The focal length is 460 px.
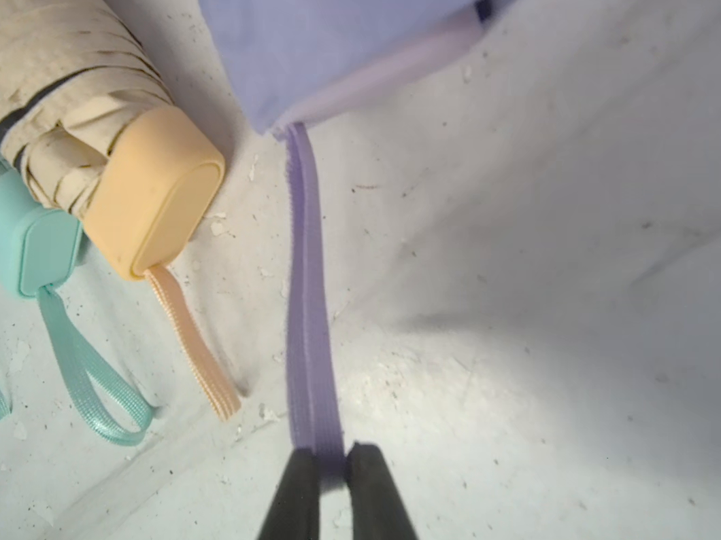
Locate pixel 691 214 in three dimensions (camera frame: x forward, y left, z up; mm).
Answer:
(97, -67, 11)

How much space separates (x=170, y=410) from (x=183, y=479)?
29mm

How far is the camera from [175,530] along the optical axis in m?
0.212

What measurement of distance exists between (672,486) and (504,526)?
4.3 centimetres

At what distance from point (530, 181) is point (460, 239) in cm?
2.2

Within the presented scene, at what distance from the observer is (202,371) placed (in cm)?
15.4

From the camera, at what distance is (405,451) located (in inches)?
5.68

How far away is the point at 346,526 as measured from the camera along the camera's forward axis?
0.163 m

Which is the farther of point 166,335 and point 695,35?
point 166,335

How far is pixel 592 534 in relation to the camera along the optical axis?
124 mm

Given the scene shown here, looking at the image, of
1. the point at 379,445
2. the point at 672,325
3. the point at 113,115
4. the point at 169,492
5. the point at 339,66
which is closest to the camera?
the point at 339,66

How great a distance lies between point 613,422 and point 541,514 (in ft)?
0.105

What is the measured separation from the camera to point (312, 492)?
84 millimetres

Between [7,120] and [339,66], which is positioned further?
[7,120]

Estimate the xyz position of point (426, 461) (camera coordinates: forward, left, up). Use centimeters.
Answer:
(14.2, -1.8, -5.1)

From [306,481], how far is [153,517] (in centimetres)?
17.4

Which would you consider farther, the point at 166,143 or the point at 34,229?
the point at 34,229

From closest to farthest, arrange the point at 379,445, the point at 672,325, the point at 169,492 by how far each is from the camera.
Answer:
the point at 672,325 → the point at 379,445 → the point at 169,492

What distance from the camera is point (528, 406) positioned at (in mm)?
123

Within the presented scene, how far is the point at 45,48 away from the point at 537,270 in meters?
0.152

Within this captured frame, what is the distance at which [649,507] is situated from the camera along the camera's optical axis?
11.6 centimetres

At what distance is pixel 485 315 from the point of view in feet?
0.401

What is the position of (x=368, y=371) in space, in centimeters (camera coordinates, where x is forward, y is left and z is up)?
(14.4, -0.2, -2.8)
